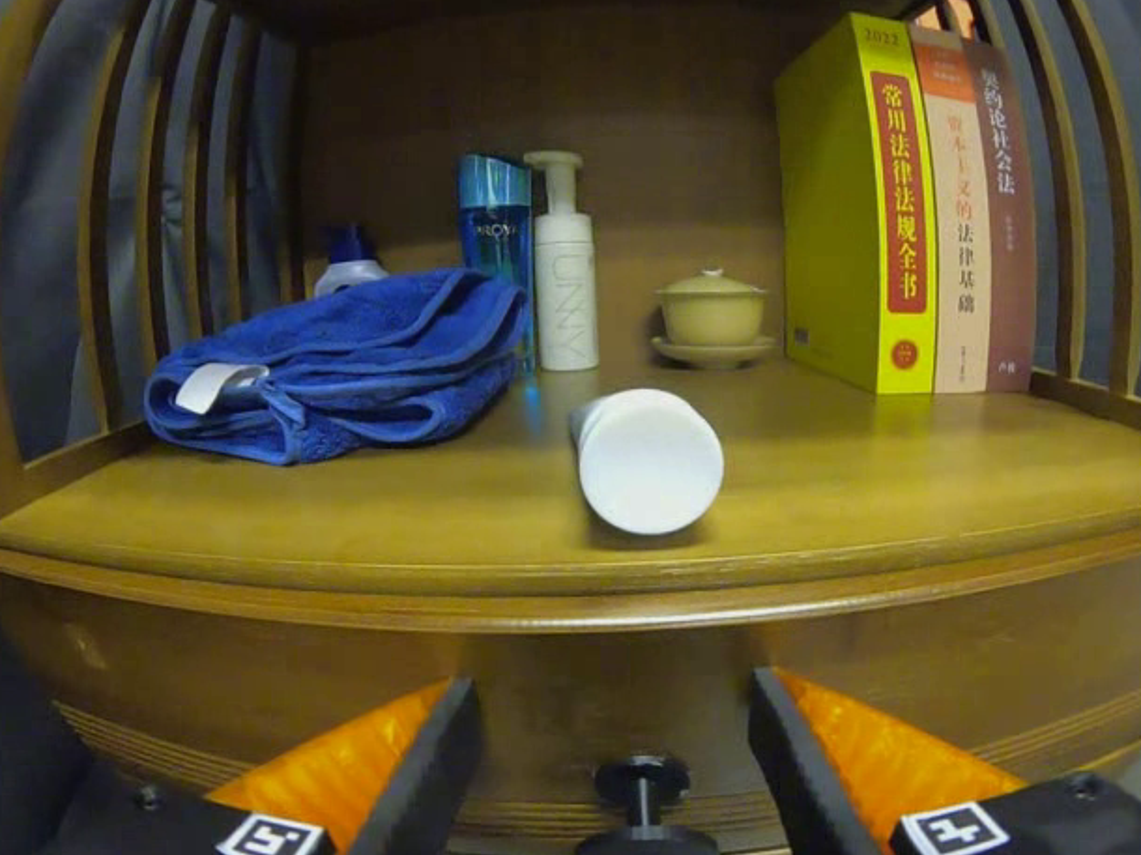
What does the small cup at (646, 442) measure across, in mm? Format: JSON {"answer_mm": 37}
What's the z-distance of the small cup at (646, 442) from the camera, in mm? Format: JSON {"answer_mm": 152}
What distance separates the blue towel at (388, 358) from the camera, in mm? Format: JSON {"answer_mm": 248}
